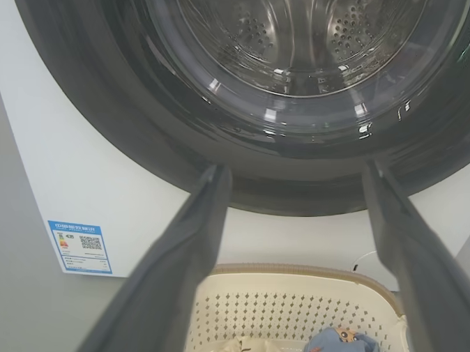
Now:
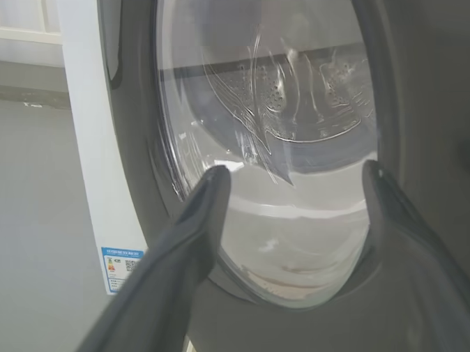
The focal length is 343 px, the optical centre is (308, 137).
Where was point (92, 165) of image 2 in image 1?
[23, 121]
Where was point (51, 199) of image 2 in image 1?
[5, 157]
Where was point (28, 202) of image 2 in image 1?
out of view
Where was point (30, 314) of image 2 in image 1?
out of view
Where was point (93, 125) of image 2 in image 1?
[17, 66]
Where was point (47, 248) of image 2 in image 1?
out of view
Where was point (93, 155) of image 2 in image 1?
[23, 107]
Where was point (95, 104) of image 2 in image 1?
[16, 37]
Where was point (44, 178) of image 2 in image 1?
out of view
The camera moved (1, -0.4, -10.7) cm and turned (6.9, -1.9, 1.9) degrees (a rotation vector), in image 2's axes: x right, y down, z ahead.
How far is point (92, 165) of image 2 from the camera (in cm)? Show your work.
Match in image 1: (23, 121)
Lens distortion: too large to triangulate
Estimated depth ≈ 46.3 cm
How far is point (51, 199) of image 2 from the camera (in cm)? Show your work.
Match in image 1: (5, 157)
Lens distortion: too large to triangulate
Estimated depth ≈ 81.1 cm
